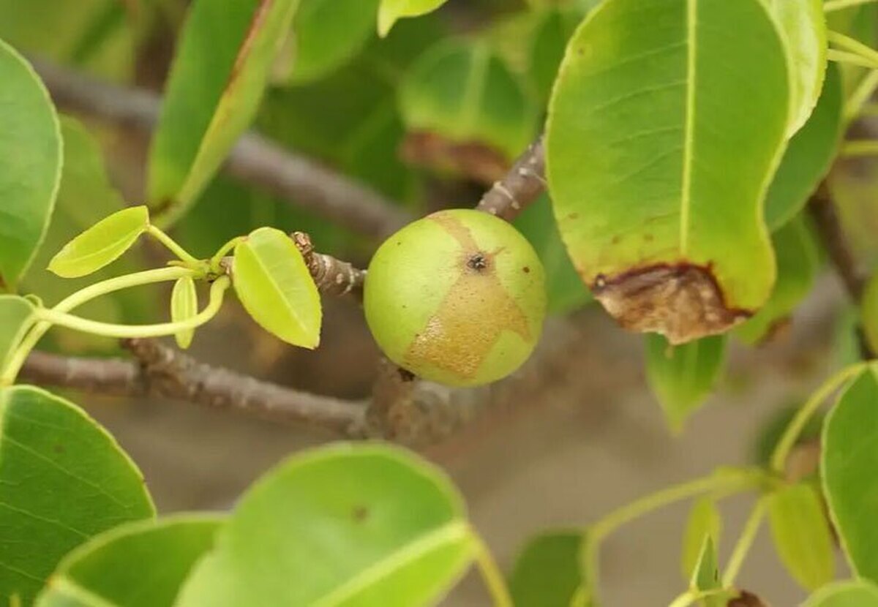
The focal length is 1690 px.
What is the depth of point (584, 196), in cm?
29.6
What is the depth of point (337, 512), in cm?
25.0
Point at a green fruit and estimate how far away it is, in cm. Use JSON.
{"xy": [456, 298], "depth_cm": 29.3}
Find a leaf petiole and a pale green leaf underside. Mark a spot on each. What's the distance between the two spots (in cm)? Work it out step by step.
Leaf petiole: pixel (140, 329), depth ≈ 28.7 cm
Pale green leaf underside: pixel (277, 287), depth ≈ 27.9 cm
Gap in the image plane ≈ 2.5 cm
Depth gap = 28.7 − 27.9 = 0.8 cm
Total distance = √(gap in the image plane² + depth gap²) = √(2.5² + 0.8²) = 2.6 cm
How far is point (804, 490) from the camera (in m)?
0.36
